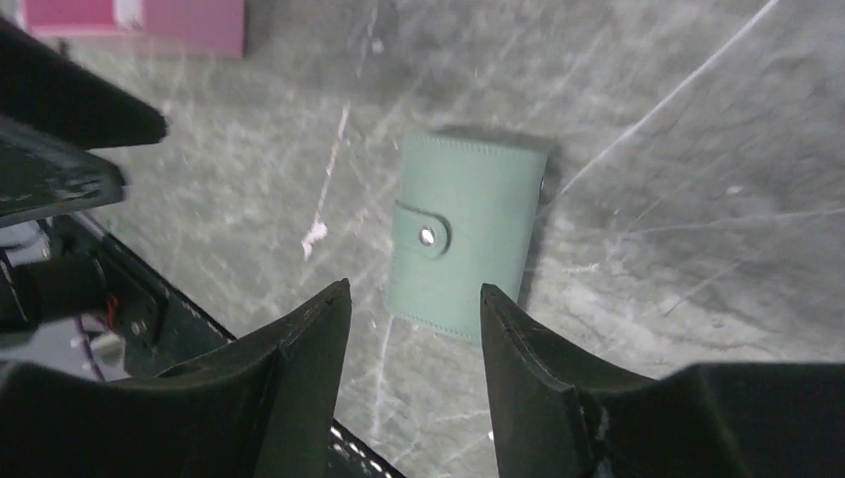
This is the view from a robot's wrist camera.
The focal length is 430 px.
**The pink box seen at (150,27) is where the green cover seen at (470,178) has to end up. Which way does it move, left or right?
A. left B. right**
A

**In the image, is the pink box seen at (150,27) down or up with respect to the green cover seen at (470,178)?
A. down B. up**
B

